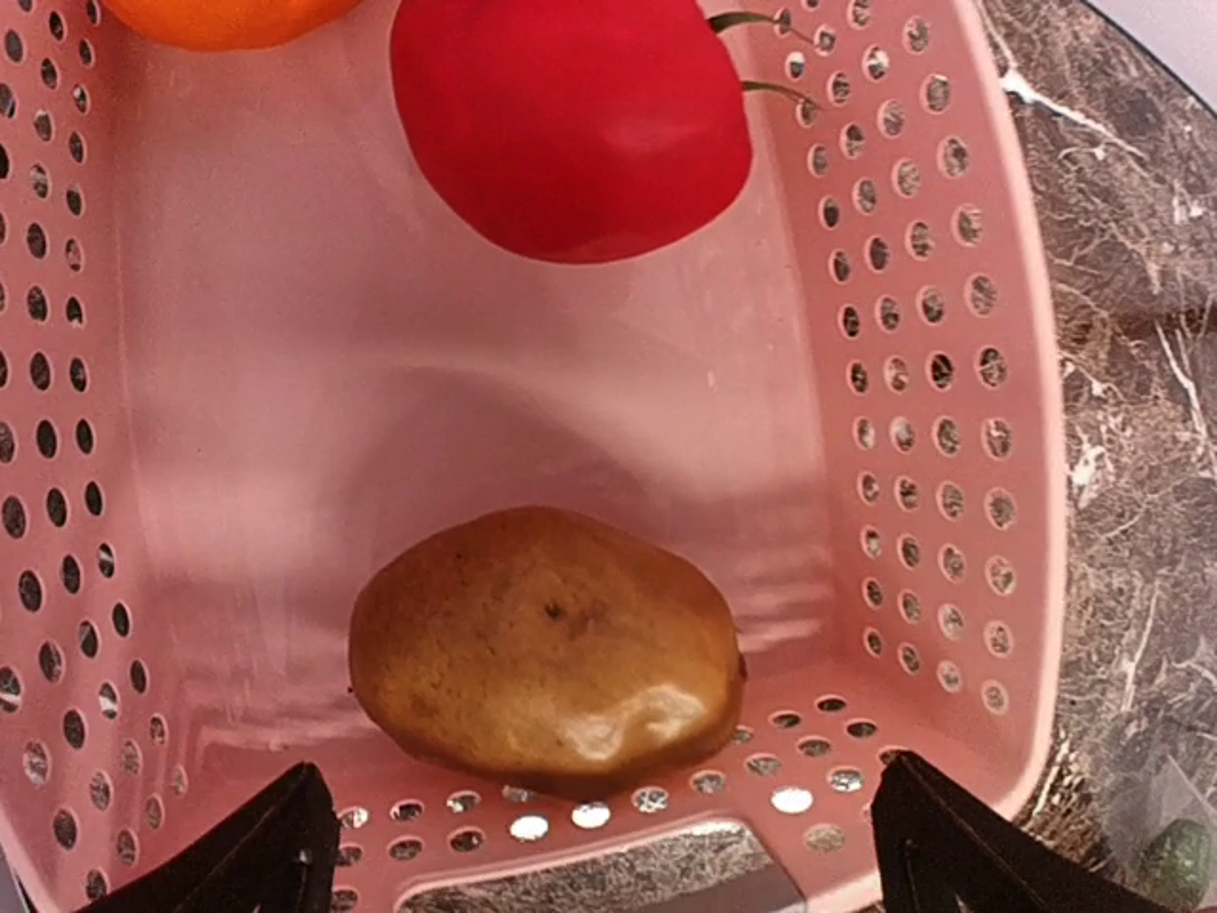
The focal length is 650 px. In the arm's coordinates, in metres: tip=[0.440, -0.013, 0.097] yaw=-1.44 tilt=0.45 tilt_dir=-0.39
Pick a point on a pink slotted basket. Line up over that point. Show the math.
Pink slotted basket: pixel (276, 371)
Going straight down, the gripper lands at: (575, 736)
Offset right in the picture ≈ -0.065 m
Offset up in the picture ≈ 0.075 m
Picture right, in the arm's axes = (cos(yaw), sin(yaw)) = (cos(-1.44), sin(-1.44)) = (0.130, -0.991)
Picture up, in the arm's axes = (-sin(yaw), cos(yaw)) = (0.991, 0.130)
Move = offset right * picture right + offset up * picture up = -0.065 * (0.130, -0.991) + 0.075 * (0.991, 0.130) = (0.066, 0.074) m
Target = tip + move = (0.440, -0.013) + (0.066, 0.074) = (0.506, 0.061) m
Length of the move = sqrt(0.066^2 + 0.074^2) = 0.099 m
Lined up before moving (within 0.02 m)? 0.099 >= 0.02, so no
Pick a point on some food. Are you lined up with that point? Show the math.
Food: pixel (542, 651)
Going straight down, the gripper lands at: (575, 736)
Offset right in the picture ≈ -0.005 m
Offset up in the picture ≈ 0.017 m
Picture right, in the arm's axes = (cos(yaw), sin(yaw)) = (cos(-1.44), sin(-1.44)) = (0.130, -0.991)
Picture up, in the arm's axes = (-sin(yaw), cos(yaw)) = (0.991, 0.130)
Move = offset right * picture right + offset up * picture up = -0.005 * (0.130, -0.991) + 0.017 * (0.991, 0.130) = (0.016, 0.007) m
Target = tip + move = (0.440, -0.013) + (0.016, 0.007) = (0.456, -0.006) m
Length of the move = sqrt(0.016^2 + 0.007^2) = 0.017 m
Lined up (within 0.02 m)? 0.017 < 0.02, so yes
